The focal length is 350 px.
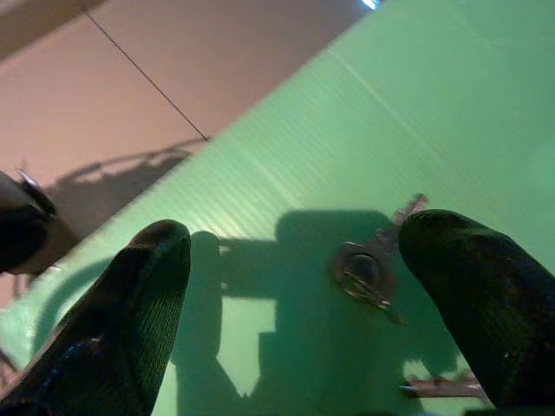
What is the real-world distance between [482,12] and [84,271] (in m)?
0.197

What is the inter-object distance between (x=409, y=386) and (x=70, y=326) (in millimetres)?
105

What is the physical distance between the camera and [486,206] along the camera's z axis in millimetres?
136

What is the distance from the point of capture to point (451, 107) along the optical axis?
145mm

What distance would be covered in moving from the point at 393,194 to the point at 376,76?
2.01 inches

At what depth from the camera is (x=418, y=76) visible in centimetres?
14.6

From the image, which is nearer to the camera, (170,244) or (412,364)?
(170,244)

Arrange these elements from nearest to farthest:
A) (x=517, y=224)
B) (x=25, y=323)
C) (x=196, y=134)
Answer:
1. (x=25, y=323)
2. (x=517, y=224)
3. (x=196, y=134)

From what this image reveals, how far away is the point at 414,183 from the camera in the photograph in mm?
135

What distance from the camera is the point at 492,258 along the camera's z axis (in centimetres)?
7.0

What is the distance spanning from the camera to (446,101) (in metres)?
0.145

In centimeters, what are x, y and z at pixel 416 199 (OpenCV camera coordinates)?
(5.3, -0.3, 13.3)

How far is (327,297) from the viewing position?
0.120 m

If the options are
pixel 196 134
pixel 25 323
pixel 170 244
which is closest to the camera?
pixel 170 244

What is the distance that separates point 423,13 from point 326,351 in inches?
5.84

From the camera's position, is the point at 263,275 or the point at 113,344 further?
the point at 263,275

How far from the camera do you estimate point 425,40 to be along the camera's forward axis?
151mm

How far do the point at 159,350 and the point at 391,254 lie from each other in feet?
0.279

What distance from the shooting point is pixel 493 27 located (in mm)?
156

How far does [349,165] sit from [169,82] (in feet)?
2.241

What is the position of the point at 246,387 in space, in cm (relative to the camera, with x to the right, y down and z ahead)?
(-1.0, 5.7, 11.1)

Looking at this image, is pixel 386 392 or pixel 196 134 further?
pixel 196 134

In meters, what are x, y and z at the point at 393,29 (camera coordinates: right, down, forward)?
(0.050, -0.078, 0.150)
